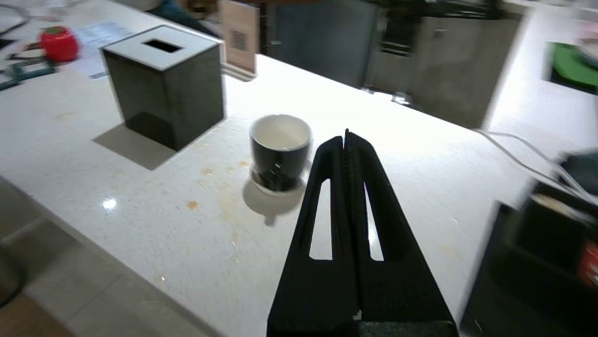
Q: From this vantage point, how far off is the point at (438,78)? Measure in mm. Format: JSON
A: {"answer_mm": 1814}
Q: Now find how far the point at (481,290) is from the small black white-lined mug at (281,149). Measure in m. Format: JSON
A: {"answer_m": 0.315}
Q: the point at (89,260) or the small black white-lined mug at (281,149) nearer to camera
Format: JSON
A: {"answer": "small black white-lined mug at (281,149)"}
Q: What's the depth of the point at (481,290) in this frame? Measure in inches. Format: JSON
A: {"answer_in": 17.4}
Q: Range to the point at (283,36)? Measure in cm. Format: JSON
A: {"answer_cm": 203.6}
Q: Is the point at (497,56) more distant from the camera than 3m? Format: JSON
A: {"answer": false}
